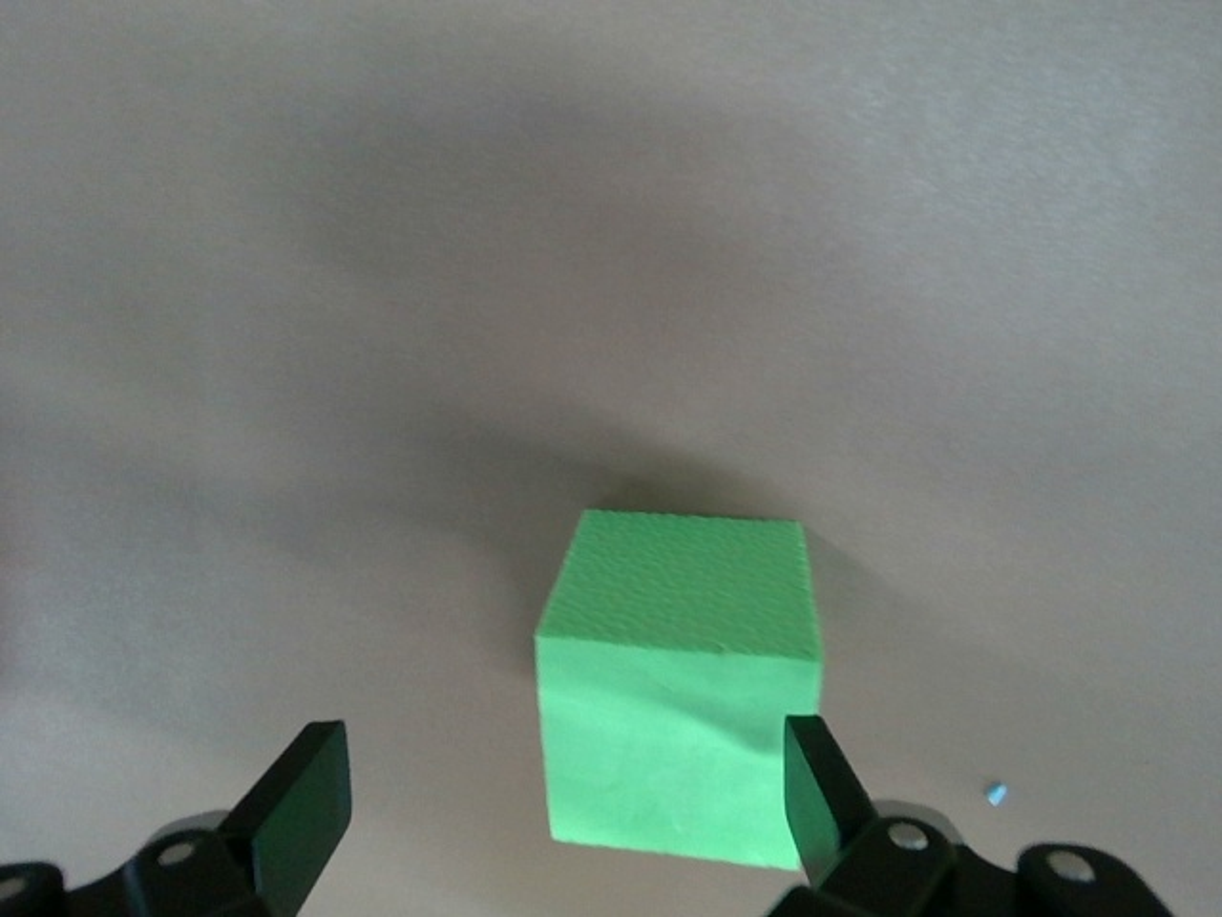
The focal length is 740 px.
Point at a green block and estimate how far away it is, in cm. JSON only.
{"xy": [676, 640], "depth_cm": 15.4}
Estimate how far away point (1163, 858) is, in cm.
22.8
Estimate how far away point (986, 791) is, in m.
0.227
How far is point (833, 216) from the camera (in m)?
0.168
